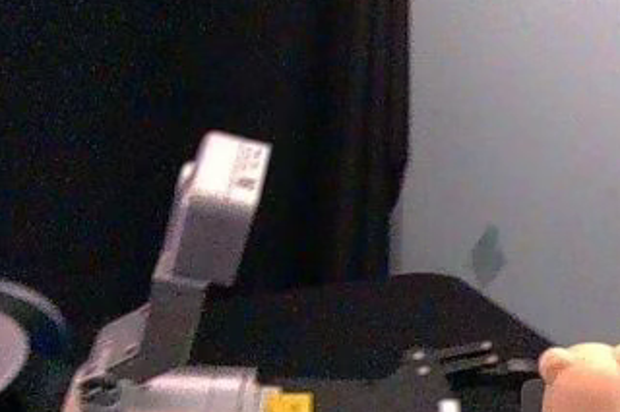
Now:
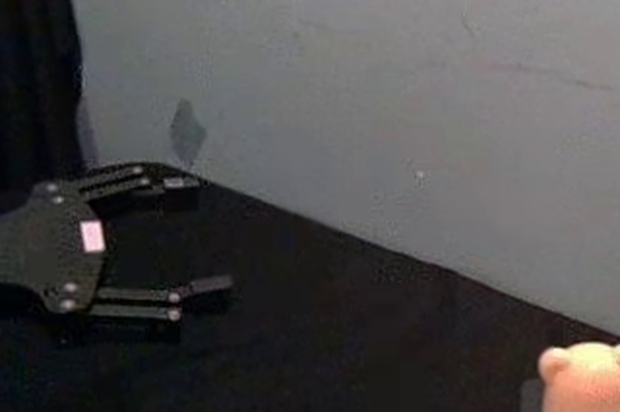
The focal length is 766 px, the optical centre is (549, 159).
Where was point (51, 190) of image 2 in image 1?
[418, 358]
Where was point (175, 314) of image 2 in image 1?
out of view
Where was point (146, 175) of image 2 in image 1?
[493, 351]
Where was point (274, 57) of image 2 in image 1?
[586, 207]
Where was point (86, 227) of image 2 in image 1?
[445, 406]
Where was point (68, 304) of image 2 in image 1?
out of view
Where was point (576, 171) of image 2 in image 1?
out of view
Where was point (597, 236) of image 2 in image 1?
out of view
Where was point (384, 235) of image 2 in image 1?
out of view
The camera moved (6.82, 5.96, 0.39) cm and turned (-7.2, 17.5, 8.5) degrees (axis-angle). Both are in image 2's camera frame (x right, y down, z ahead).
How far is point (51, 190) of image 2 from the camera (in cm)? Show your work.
Match in image 1: (418, 358)
Lens distortion: small
Corrected for the turn = (418, 358) rotated by (7.2, -17.5, -8.5) degrees = (191, 309)
Shift in x = 191 - 51 = 140 px
Pixels from centre = 191 - 549 = -358 px
Depth = (focal length * move right - pixels from centre * move ahead) / shift = (766 * 6.82 - (-358) * 0.39) / 140 = (5224.12 - (-139.62)) / 140 = 5363.74 / 140 = 38.3 cm
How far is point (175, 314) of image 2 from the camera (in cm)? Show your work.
Match in image 1: out of view, so can't triangulate
Estimated depth: about 34.5 cm
